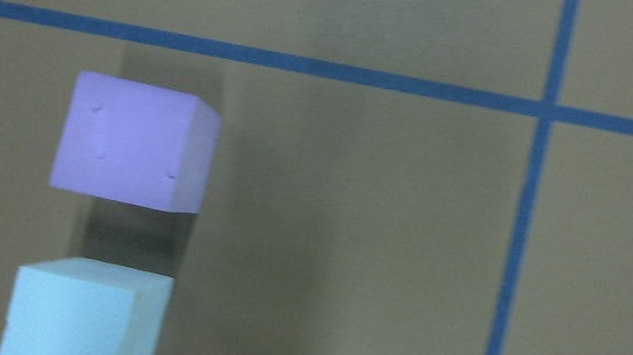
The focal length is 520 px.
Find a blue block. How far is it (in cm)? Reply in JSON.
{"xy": [85, 317], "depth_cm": 25.3}
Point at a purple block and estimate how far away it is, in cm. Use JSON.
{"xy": [138, 141], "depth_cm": 26.0}
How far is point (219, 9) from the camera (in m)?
0.32
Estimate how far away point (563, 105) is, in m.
0.33
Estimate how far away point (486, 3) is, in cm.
32.6
